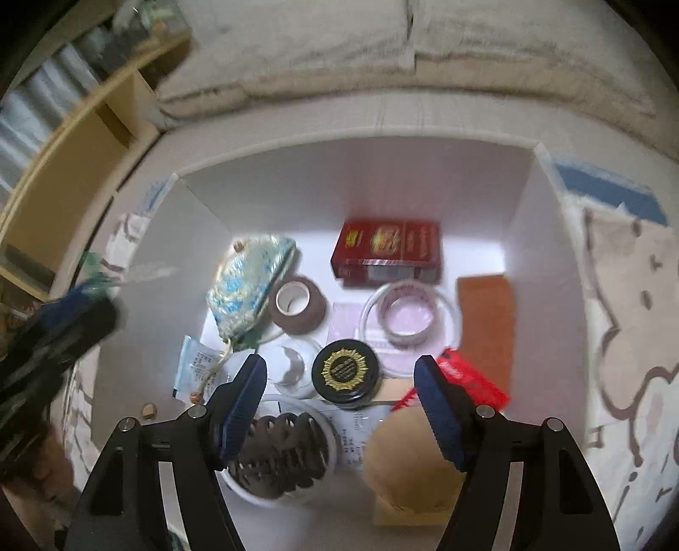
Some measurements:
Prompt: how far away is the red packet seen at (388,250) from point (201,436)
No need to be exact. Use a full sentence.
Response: Going straight from point (201,436) to the red packet seen at (388,250) covers 18 cm.

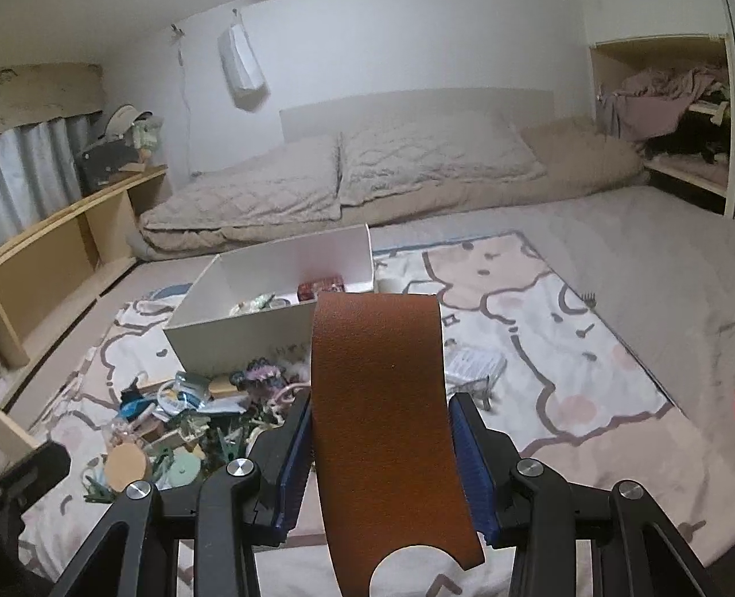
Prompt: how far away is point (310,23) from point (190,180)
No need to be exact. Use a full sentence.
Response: Going straight from point (190,180) to point (310,23) covers 83 cm.

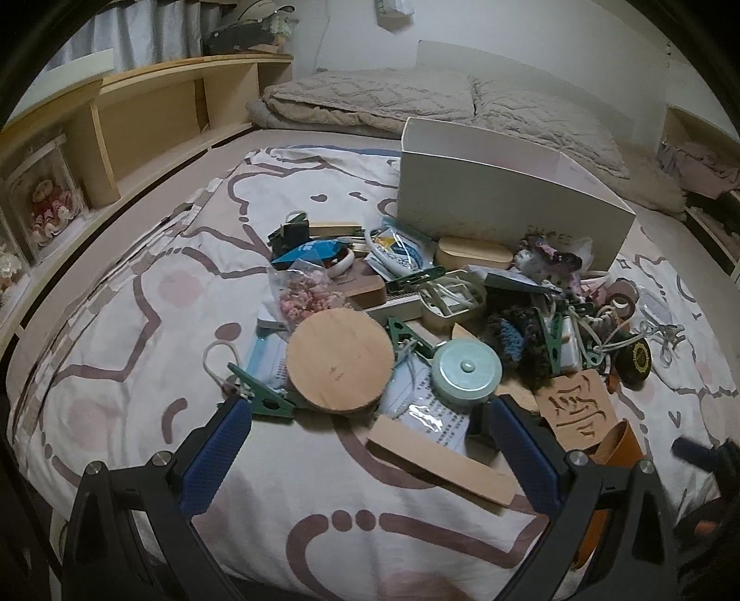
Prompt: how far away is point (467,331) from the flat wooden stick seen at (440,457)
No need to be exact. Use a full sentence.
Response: Going straight from the flat wooden stick seen at (440,457) to point (467,331) covers 11 cm.

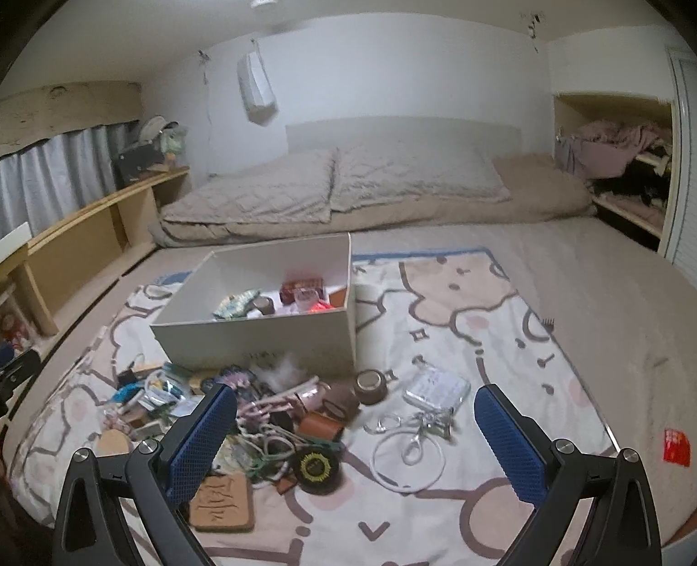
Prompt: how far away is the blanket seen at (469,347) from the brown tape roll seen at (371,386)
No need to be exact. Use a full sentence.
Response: Going straight from the brown tape roll seen at (371,386) to the blanket seen at (469,347) covers 17 cm.

